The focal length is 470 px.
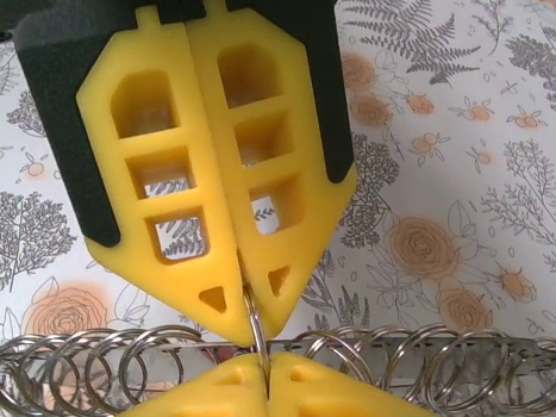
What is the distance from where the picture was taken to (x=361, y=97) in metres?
0.331

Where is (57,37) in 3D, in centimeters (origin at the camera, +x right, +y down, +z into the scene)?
(-3.5, -2.7, 7.1)

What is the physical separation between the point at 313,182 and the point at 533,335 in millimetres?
219

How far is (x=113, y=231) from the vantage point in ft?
0.266

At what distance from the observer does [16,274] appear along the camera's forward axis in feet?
0.759

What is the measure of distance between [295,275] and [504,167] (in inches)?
10.48

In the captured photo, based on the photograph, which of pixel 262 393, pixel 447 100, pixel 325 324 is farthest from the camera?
pixel 447 100

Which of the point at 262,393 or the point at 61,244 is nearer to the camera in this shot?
the point at 262,393

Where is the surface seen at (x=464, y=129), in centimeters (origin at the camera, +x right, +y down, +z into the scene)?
(13.0, -5.5, 32.7)

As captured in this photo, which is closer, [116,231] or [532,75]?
[116,231]

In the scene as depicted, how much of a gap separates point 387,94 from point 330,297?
16.4cm

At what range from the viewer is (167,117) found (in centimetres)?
9.0

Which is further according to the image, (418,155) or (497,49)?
(497,49)

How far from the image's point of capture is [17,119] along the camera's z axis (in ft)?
0.930

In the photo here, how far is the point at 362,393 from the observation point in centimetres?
7.3

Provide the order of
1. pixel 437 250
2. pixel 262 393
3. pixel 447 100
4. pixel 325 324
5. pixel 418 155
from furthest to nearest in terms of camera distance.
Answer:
1. pixel 447 100
2. pixel 418 155
3. pixel 437 250
4. pixel 325 324
5. pixel 262 393

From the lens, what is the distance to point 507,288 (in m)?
0.264

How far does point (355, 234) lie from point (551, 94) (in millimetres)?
213

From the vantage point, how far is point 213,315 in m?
0.090

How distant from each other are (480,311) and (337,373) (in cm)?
20.2

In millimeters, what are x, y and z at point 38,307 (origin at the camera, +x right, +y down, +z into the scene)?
(-118, 49, 224)

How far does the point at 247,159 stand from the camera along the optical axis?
3.87 inches

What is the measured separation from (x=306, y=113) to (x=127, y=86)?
3.2cm
